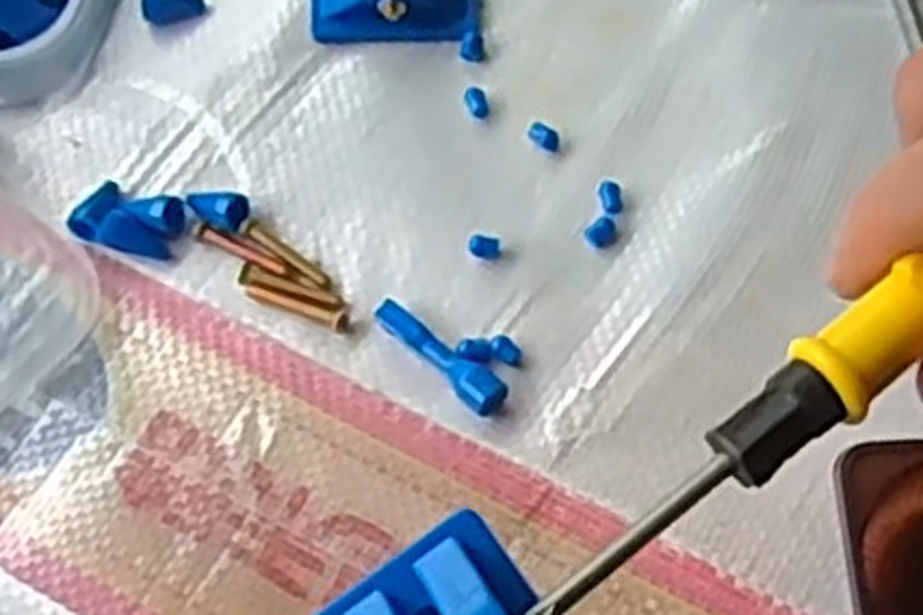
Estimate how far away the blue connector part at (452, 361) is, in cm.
31.4
